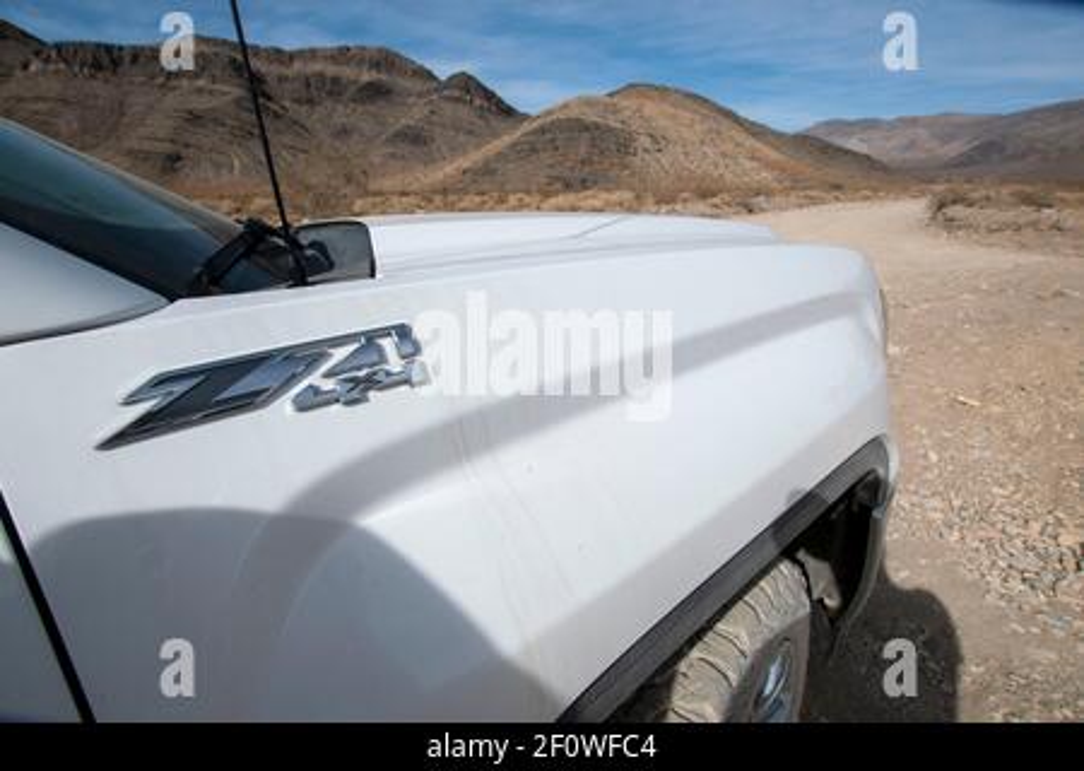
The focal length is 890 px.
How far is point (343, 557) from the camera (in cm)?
109.3
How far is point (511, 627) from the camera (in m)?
1.158
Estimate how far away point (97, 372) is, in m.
1.049
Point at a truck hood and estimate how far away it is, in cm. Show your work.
Pixel: (543, 239)
Endpoints: (374, 244), (774, 234)
Size in the image = sqrt((774 - 374)^2 + (244 - 234)^2) = 400 px
Actual size: about 86.1 cm
Distance from the camera = focal length * actual size / size in the image = 890 * 86.1 / 400 = 191.6 cm
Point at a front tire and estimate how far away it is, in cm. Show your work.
Pixel: (738, 661)
Endpoints: (634, 721), (808, 605)
Size in the image = sqrt((808 - 634)^2 + (721 - 605)^2) = 209 px
Actual size: about 37.5 cm
Distance from the camera = focal length * actual size / size in the image = 890 * 37.5 / 209 = 159.7 cm
